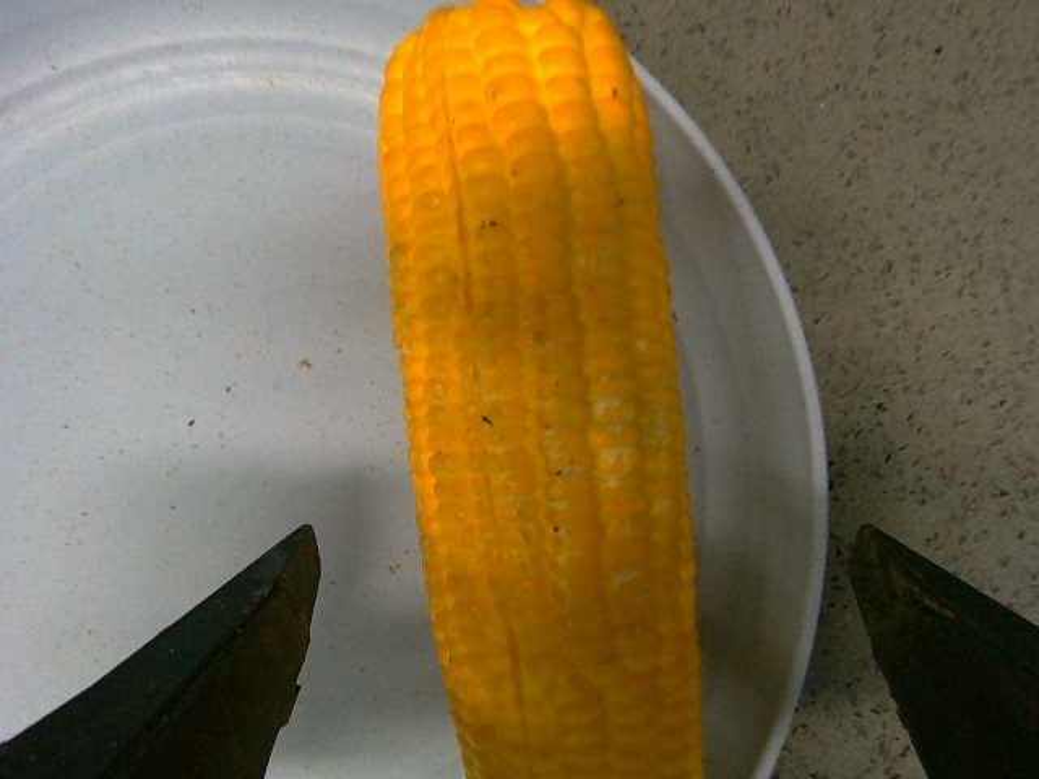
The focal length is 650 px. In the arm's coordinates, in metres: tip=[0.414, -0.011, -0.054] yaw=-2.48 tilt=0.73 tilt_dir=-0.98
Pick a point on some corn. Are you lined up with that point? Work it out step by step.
Corn: pixel (536, 331)
Going straight down, the gripper lands at: (570, 542)
Gap right in the image: about -0.007 m
Gap up in the image: about 0.028 m
Image right, in the arm's axes = (cos(yaw), sin(yaw)) = (cos(-2.48), sin(-2.48)) = (-0.789, -0.614)
Image up, in the arm's axes = (-sin(yaw), cos(yaw)) = (0.614, -0.789)
Move = gap right * image right + gap up * image up = -0.007 * (-0.789, -0.614) + 0.028 * (0.614, -0.789) = (0.023, -0.018) m
Goal = tip + move = (0.414, -0.011) + (0.023, -0.018) = (0.437, -0.029) m
Length of the move = sqrt(0.023^2 + (-0.018)^2) = 0.029 m
Lined up (within 0.02 m)? 0.029 >= 0.02, so no
